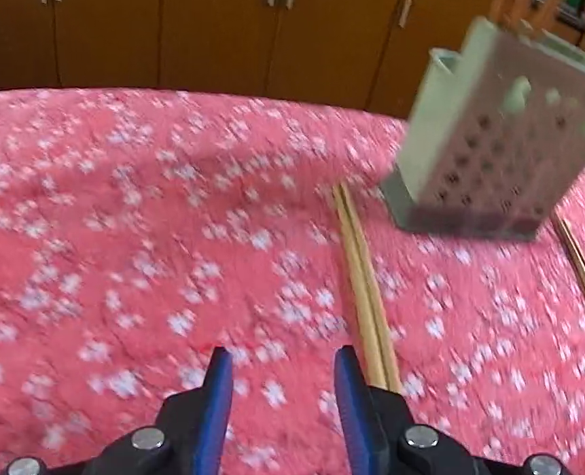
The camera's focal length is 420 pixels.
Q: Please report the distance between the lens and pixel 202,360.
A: Looks like 176 mm.
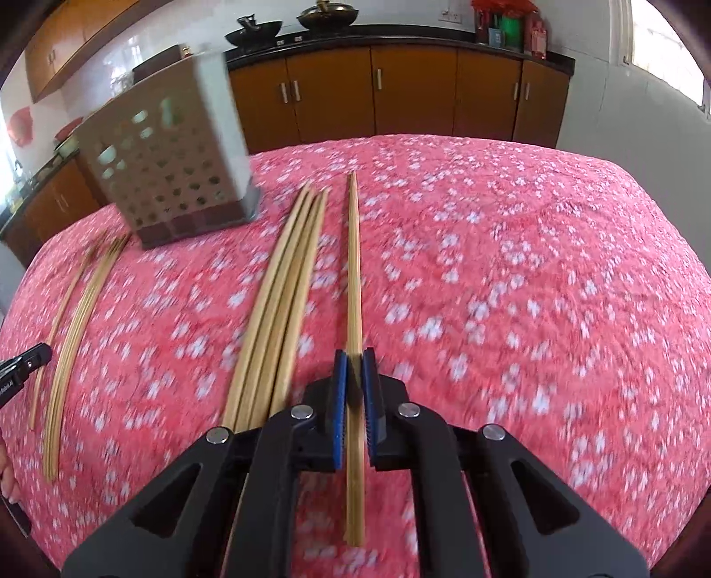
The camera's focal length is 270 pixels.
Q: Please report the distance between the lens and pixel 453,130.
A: Looks like 1223 mm.
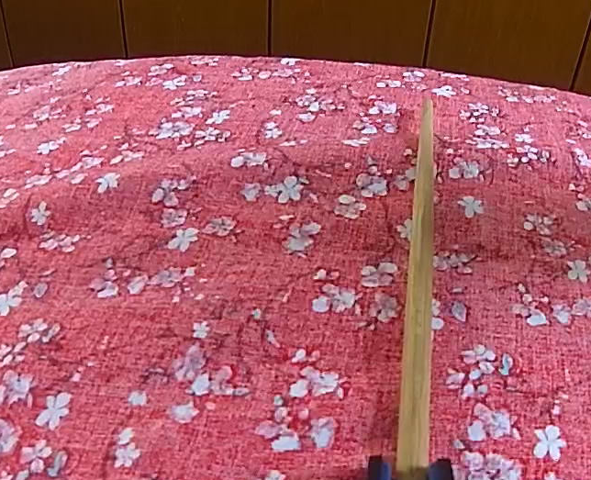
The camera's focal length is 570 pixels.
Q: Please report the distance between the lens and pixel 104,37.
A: Looks like 1389 mm.
